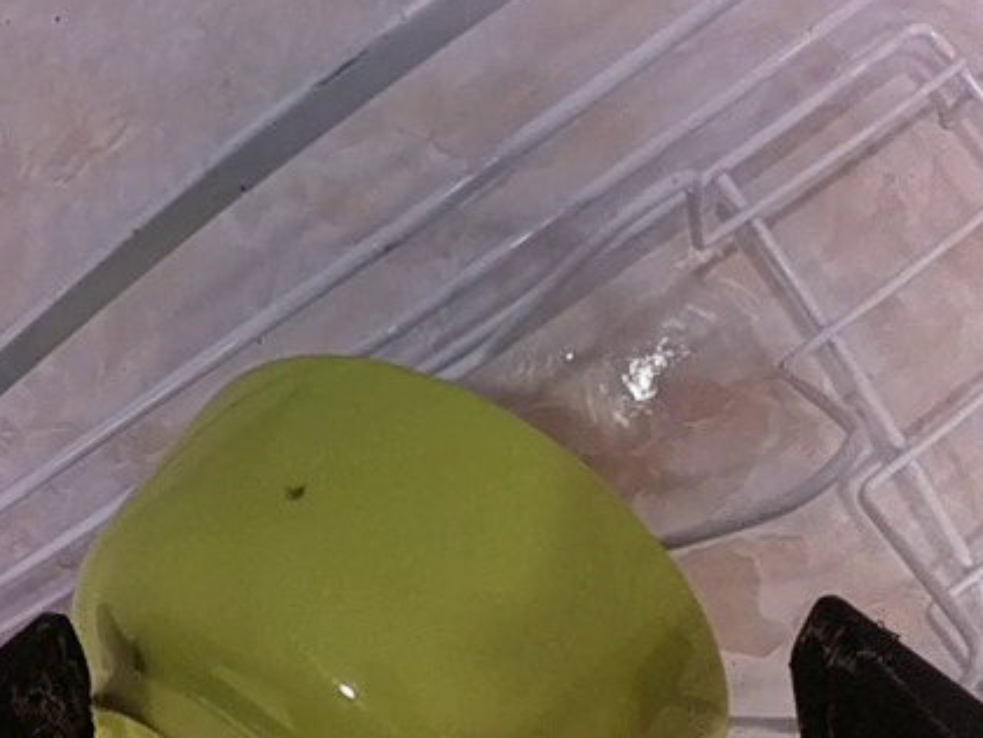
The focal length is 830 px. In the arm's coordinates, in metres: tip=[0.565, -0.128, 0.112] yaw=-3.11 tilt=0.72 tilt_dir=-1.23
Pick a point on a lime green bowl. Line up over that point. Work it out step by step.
Lime green bowl: at (403, 603)
Where the gripper would land: (438, 661)
Offset right in the image ≈ -0.002 m
Offset up in the image ≈ 0.008 m
Image right, in the arm's axes = (cos(yaw), sin(yaw)) = (cos(-3.11), sin(-3.11)) = (-1.000, -0.032)
Image up, in the arm's axes = (-sin(yaw), cos(yaw)) = (0.032, -1.000)
Move = offset right × image right + offset up × image up = -0.002 × (-1.000, -0.032) + 0.008 × (0.032, -1.000) = (0.002, -0.008) m
New position = tip + move = (0.565, -0.128) + (0.002, -0.008) = (0.567, -0.136) m
Length of the move = √(0.002² + (-0.008)²) = 0.008 m
Lined up before moving (within 0.02 m)? 0.008 < 0.02, so yes
